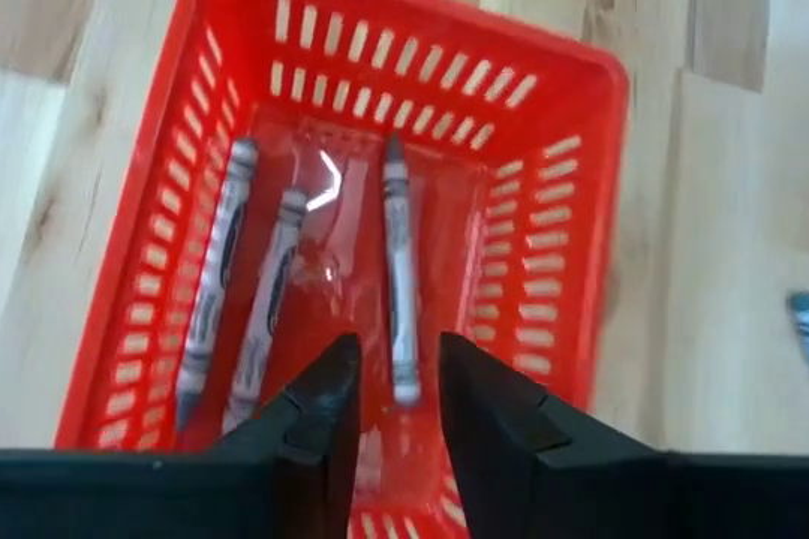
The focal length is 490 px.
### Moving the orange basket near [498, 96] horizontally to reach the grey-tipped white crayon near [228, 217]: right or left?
left

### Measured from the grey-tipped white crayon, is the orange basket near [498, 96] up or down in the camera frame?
up

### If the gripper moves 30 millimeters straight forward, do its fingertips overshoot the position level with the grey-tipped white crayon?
no

